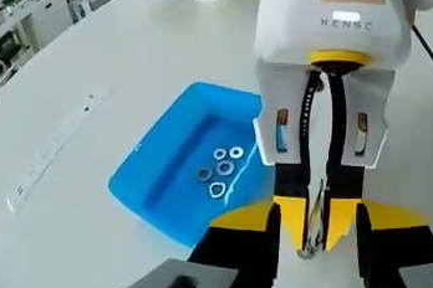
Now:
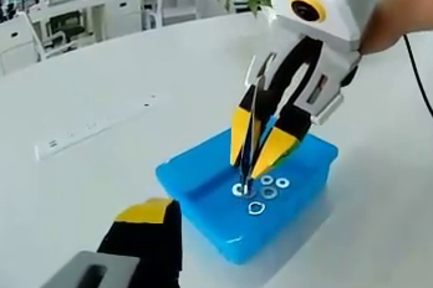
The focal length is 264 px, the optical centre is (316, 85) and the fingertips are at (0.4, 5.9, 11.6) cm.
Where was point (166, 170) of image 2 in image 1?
[118, 181]
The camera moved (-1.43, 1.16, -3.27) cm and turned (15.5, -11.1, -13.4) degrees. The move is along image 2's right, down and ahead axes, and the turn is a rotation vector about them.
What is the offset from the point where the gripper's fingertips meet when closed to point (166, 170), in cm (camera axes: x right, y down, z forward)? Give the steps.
Match in image 1: (118, 181)
Lens distortion: too large to triangulate
Depth by eye ≈ 22.7 cm
Right of the camera ≈ -15.4 cm
Down from the camera ≈ 8.7 cm
Offset = (right, down, depth) - fingertips = (-15.4, 8.7, 22.7) - (0.4, 5.9, 11.6) = (-15.8, 2.8, 11.1) cm
Would the fingertips close on that exact spot? no
